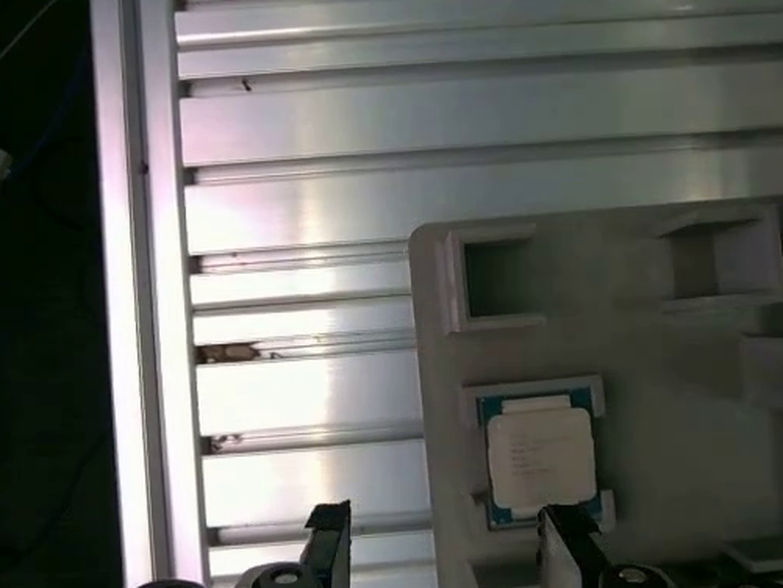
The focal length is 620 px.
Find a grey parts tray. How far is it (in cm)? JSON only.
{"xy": [632, 304], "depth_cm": 26.9}
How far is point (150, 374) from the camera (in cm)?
27.3
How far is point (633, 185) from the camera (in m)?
0.277
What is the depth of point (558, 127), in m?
0.278
